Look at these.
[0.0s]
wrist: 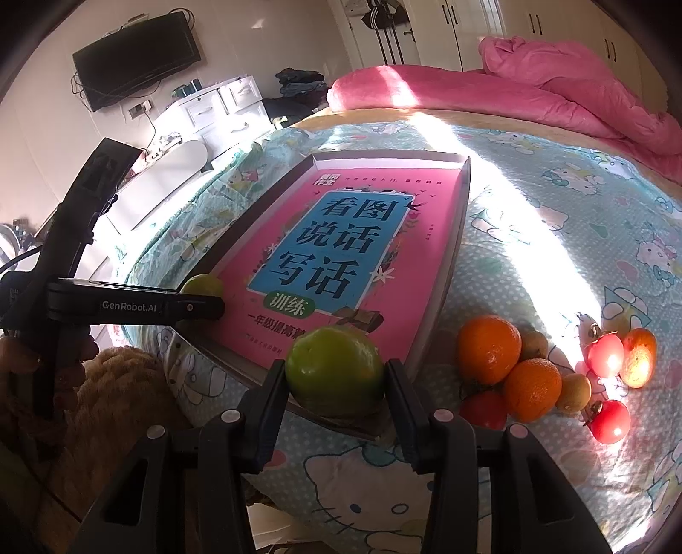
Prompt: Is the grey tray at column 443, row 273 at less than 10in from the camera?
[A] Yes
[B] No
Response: A

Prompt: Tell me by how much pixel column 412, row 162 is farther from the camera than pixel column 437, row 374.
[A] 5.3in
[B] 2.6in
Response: A

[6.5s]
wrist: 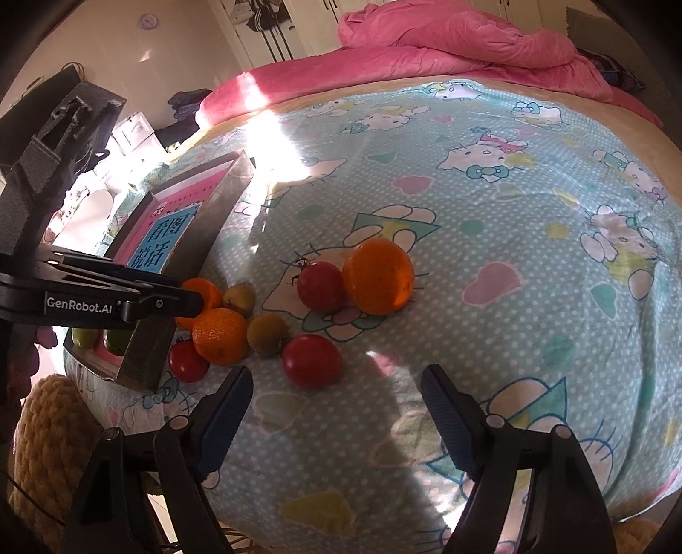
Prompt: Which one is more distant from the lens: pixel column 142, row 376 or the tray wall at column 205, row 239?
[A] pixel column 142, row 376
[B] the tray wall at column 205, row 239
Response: B

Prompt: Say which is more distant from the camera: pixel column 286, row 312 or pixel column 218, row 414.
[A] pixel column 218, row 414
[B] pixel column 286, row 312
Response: B

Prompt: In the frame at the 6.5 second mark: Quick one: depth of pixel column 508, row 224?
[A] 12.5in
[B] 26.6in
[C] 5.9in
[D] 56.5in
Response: C

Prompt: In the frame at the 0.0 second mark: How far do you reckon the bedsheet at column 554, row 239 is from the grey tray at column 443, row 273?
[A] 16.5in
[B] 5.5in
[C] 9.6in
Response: B

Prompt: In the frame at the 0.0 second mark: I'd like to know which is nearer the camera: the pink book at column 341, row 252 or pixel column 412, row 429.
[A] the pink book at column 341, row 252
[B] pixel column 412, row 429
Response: B

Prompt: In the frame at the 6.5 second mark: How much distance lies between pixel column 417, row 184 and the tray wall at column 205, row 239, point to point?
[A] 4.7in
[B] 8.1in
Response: B

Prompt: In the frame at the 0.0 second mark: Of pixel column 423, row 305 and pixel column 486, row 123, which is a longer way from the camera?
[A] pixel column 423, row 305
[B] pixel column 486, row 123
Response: B

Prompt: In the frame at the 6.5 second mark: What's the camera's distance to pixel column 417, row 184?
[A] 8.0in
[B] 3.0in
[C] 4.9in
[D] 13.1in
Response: A

